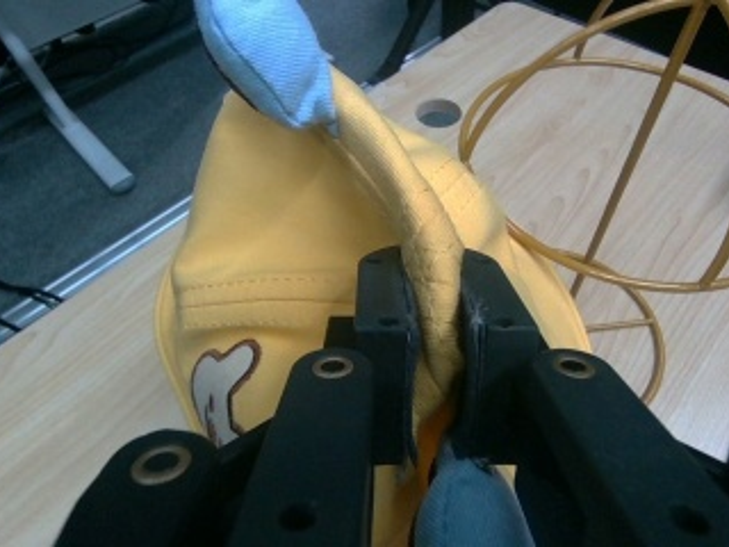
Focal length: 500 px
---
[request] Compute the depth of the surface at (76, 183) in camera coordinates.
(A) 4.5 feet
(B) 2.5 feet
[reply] A
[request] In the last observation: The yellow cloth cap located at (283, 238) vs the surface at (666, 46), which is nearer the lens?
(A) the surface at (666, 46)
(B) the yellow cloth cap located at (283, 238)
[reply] B
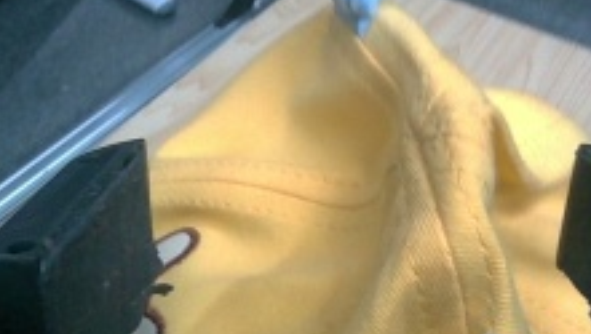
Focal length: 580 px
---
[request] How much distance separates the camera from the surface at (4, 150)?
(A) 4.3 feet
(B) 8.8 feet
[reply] A
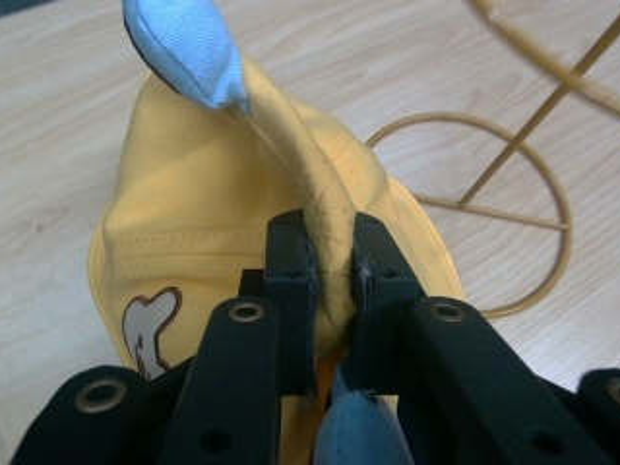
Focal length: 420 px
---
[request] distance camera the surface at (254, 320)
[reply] 0.2 feet
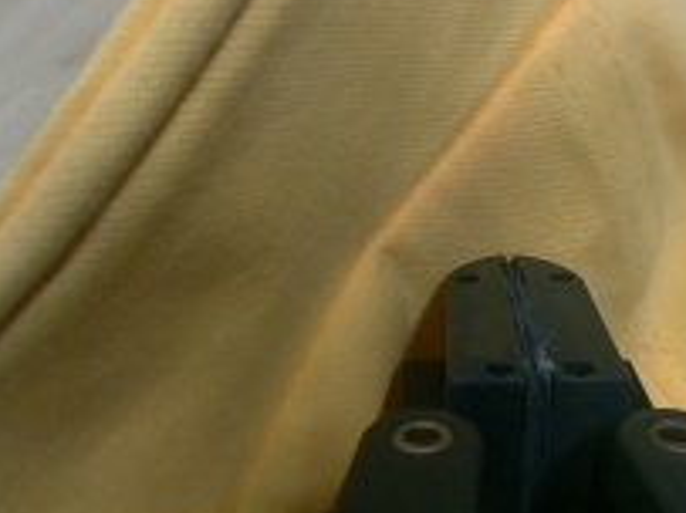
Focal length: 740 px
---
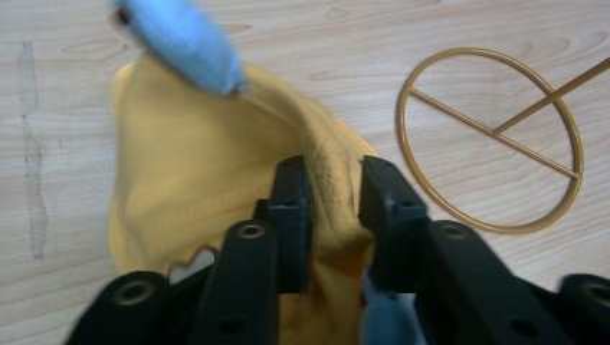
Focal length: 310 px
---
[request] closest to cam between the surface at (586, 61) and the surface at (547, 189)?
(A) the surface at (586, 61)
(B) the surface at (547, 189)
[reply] B
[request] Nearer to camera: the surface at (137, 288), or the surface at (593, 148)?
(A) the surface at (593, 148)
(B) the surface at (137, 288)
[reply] B
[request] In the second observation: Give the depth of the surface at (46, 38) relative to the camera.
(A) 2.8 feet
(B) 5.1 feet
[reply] B
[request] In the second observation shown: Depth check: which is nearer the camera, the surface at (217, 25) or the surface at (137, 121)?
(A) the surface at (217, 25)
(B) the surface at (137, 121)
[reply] B
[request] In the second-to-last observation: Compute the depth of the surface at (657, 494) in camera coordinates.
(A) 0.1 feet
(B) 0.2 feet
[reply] B
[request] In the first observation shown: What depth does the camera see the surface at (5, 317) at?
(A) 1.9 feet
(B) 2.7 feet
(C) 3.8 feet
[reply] C
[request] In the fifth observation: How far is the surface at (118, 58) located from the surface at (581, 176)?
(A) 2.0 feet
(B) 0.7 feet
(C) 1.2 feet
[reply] C
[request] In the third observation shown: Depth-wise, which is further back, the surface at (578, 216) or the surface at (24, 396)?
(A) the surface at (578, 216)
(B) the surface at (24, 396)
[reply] A
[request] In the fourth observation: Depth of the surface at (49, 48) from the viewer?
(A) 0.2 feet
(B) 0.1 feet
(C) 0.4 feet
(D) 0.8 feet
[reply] D
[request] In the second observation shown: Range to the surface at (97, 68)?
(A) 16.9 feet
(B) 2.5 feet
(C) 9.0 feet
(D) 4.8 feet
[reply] D
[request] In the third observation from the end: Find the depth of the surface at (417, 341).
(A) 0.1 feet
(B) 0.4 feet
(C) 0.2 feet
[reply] C
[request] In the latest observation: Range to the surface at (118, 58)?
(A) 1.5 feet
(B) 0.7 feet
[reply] B
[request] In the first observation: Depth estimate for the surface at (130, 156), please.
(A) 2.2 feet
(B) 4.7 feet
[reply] B
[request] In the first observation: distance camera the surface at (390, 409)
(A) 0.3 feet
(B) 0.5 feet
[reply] A
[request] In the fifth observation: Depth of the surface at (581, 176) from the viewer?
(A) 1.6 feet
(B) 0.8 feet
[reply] B
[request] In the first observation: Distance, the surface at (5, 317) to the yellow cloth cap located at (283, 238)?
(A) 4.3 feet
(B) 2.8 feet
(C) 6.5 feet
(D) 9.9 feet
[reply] A
